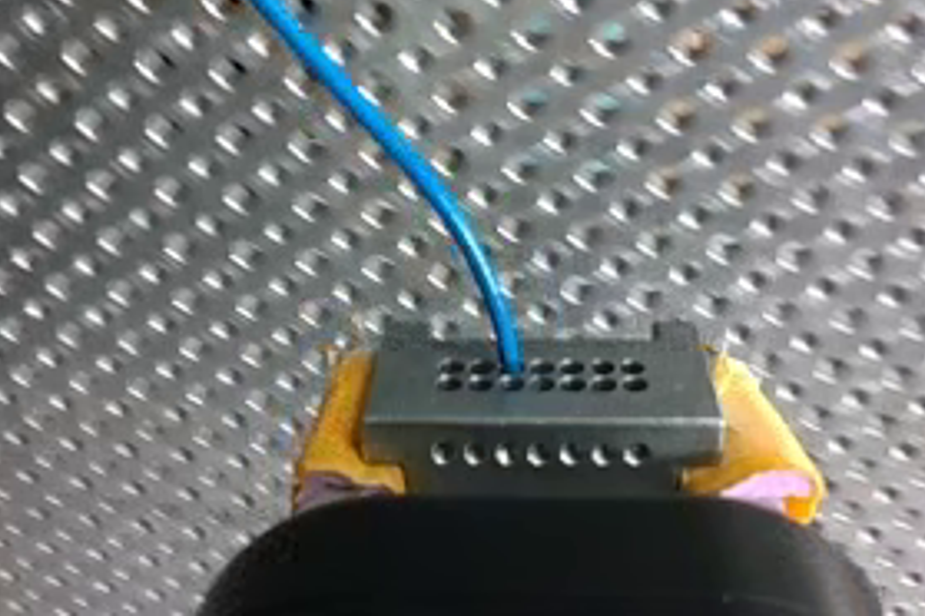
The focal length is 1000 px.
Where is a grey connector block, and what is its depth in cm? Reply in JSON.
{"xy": [588, 425], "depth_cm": 11.2}
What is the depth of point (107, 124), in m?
0.282
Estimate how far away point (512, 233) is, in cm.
29.0
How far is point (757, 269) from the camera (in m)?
0.287
